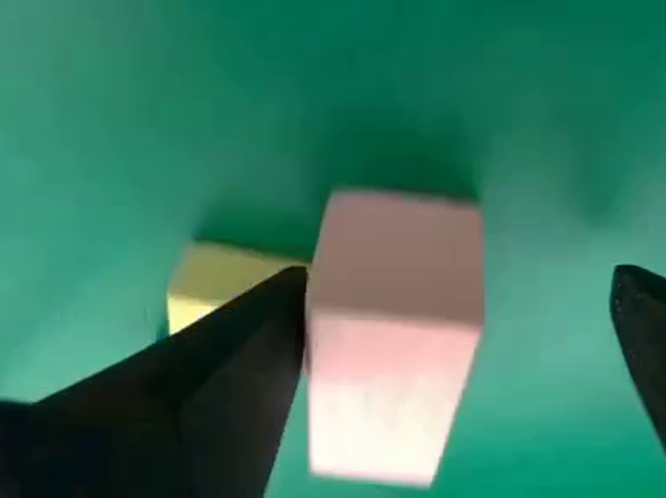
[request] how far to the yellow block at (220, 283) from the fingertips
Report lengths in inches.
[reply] 1.9 inches
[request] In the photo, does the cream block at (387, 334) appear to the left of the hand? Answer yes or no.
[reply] Yes
